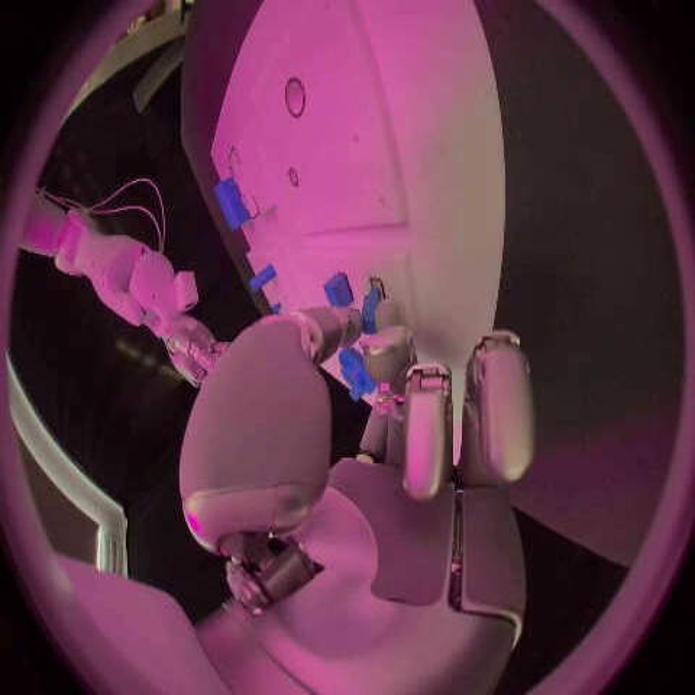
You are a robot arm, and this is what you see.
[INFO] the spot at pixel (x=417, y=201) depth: 8.4 centimetres
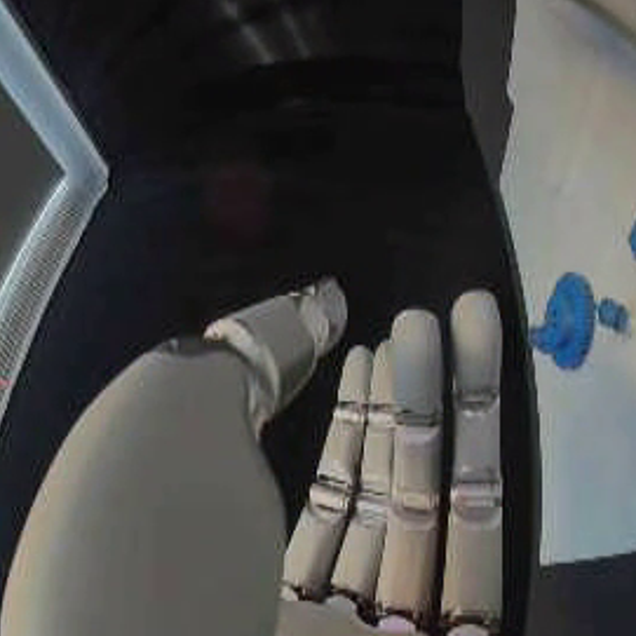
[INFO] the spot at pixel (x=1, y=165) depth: 100.8 centimetres
